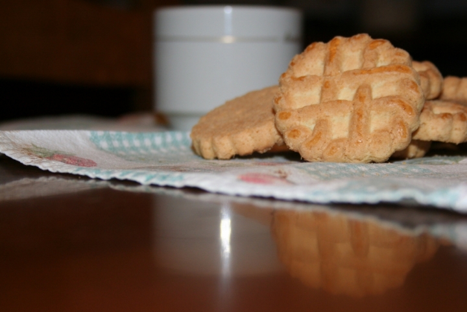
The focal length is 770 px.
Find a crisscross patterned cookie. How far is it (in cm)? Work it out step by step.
Pixel: (348, 101)
Endpoints: (275, 114), (419, 88)
Size in pixels = sqrt((419 - 275)^2 + (114 - 88)^2) = 146 px
Physical size: about 5.5 cm
Distance = focal length * physical size / size in pixels = 770 * 5.5 / 146 = 29.0 cm
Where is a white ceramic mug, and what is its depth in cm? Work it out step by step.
Pixel: (218, 55)
Endpoints: (155, 84), (300, 19)
Size in pixels = sqrt((300 - 155)^2 + (84 - 19)^2) = 159 px
Physical size: about 8.6 cm
Distance = focal length * physical size / size in pixels = 770 * 8.6 / 159 = 41.6 cm
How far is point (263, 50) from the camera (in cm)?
41.4
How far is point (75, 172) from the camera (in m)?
0.269
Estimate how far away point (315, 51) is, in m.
0.304
